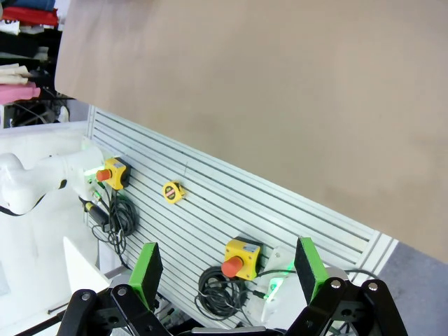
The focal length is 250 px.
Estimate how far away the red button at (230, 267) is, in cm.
53.3
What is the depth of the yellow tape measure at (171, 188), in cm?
67.9
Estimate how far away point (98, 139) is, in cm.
86.9
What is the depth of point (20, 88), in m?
1.23
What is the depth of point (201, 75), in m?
0.43
